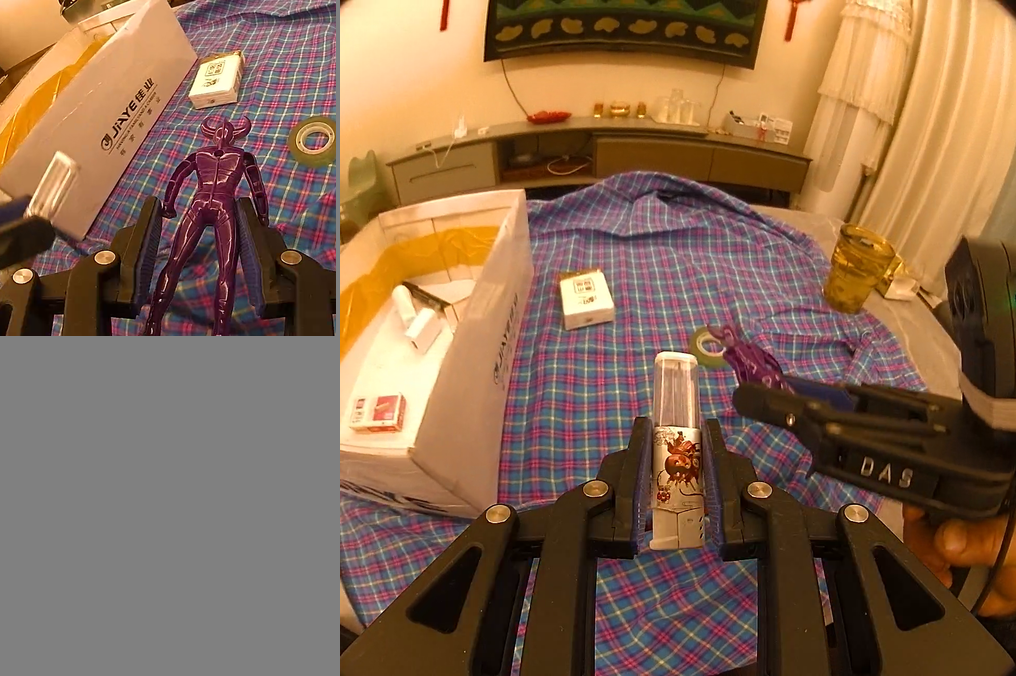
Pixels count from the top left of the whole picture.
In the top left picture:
distance the spot at pixel <287, 161> to the tape roll at <315, 140> ... 3.1 cm
the spot at pixel <293, 164> or the spot at pixel <212, 279> in front ... The spot at pixel <212, 279>
distance from camera to the tape roll at <315, 140> ... 21.1 cm
farther object (the spot at pixel <5, 69> | the spot at pixel <287, 161>) ... The spot at pixel <5, 69>
